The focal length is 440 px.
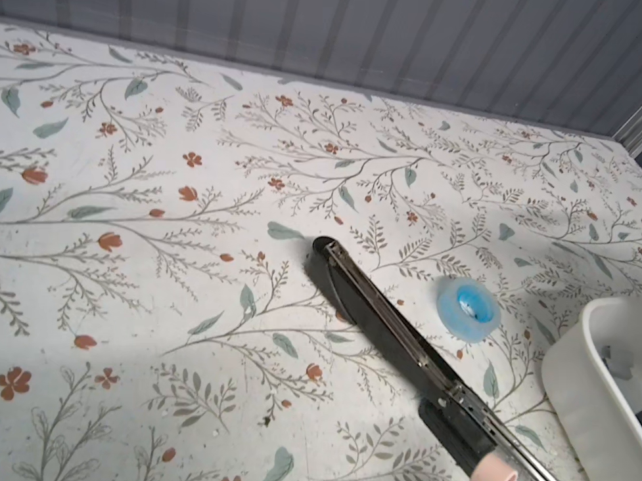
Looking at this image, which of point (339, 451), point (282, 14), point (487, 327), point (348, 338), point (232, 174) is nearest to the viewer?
point (339, 451)

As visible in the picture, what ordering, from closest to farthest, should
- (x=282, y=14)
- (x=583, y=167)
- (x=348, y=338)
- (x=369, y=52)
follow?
(x=348, y=338) → (x=282, y=14) → (x=369, y=52) → (x=583, y=167)

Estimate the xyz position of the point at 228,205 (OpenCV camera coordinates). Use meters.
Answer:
(-0.076, -0.025, 0.370)

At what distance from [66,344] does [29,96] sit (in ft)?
0.715

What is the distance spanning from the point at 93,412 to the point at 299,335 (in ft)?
0.447

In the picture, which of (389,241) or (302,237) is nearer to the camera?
(302,237)

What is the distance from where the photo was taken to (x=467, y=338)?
1.186 ft

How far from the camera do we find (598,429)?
303mm

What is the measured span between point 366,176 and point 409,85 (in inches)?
9.12

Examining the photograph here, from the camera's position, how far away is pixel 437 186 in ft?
1.614

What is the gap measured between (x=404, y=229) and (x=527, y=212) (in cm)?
19.1

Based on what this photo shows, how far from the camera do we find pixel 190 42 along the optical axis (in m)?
0.520

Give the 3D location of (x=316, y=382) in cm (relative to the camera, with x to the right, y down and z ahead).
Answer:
(-0.3, 9.1, 29.6)

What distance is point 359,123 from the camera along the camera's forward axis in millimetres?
519

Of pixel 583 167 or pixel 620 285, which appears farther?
pixel 583 167

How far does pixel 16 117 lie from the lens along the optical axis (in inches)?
13.87

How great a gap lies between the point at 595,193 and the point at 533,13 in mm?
237

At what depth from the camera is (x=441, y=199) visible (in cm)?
48.0

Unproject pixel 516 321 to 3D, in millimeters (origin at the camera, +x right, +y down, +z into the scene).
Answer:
(179, 71, 400)

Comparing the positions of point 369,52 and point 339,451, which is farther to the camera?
point 369,52

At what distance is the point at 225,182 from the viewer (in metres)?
0.385

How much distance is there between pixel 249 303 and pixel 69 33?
32.0 cm

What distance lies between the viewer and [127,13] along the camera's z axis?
0.482m
